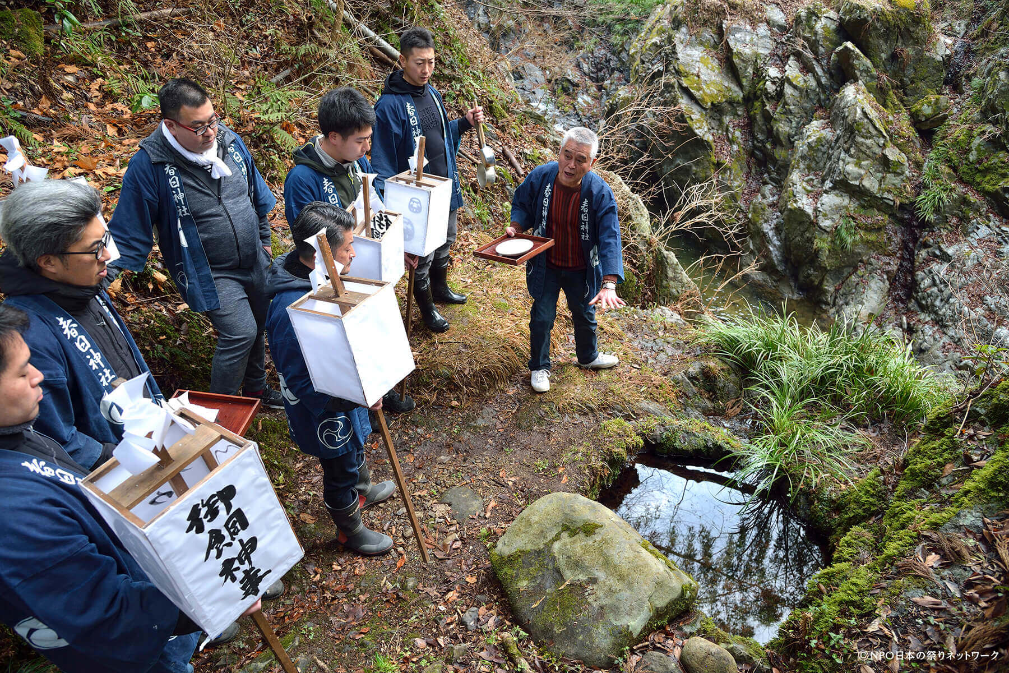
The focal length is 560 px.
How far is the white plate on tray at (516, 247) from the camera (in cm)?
445.7
